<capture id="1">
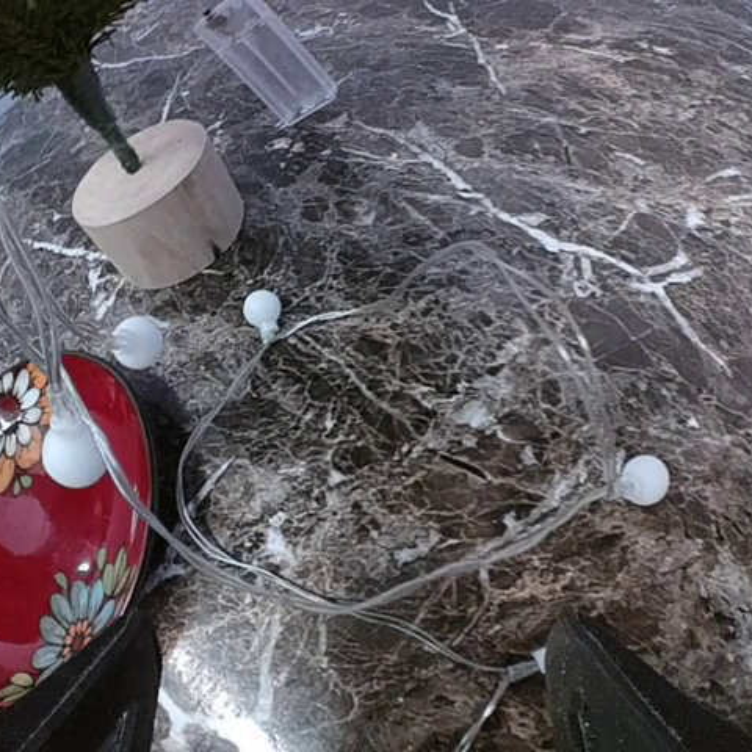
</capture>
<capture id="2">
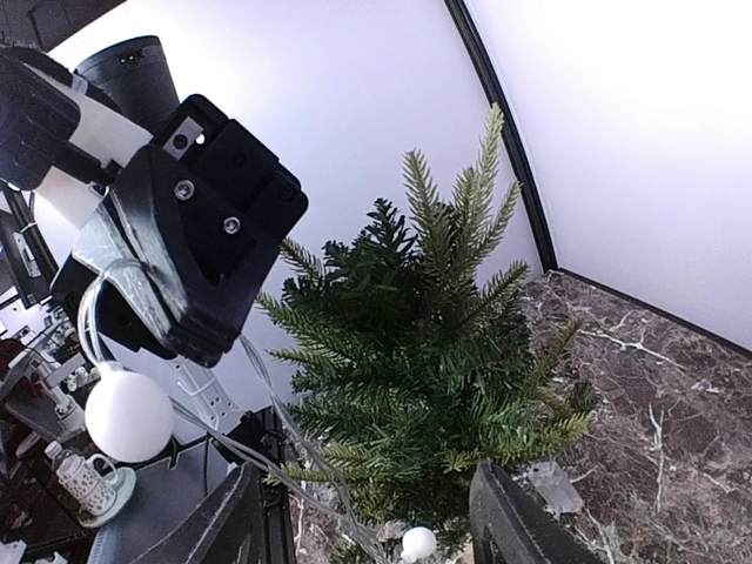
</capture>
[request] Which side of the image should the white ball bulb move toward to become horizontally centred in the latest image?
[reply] Right
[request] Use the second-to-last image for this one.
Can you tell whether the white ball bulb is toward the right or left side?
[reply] Right
